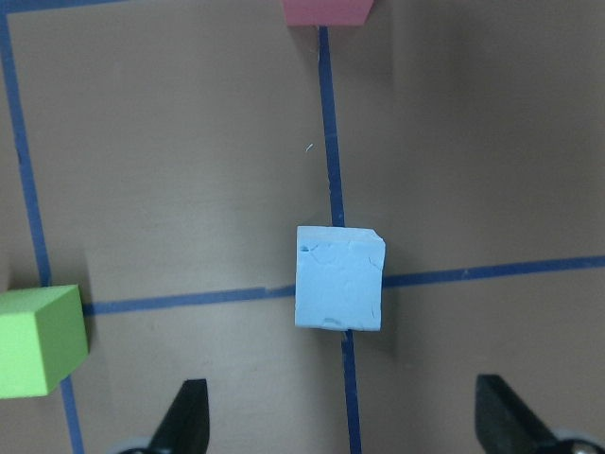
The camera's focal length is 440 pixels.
Input: How far does the camera sit from pixel (317, 337)? Measure in mm.
Output: Approximately 359 millimeters.
Input: How far back from the lens is pixel (124, 283)? Measure in mm.
Output: Approximately 352 millimeters.
Input: What's the range from the camera to pixel (478, 281)? Measure in mm.
Output: Approximately 353 millimeters.
Input: For this image, determine the depth of pixel (251, 39). Measure in mm.
Output: Approximately 322 millimeters.
Input: Is the distance from the camera to pixel (5, 350) greater than the distance to pixel (323, 376)? (Y/N)
Output: N.
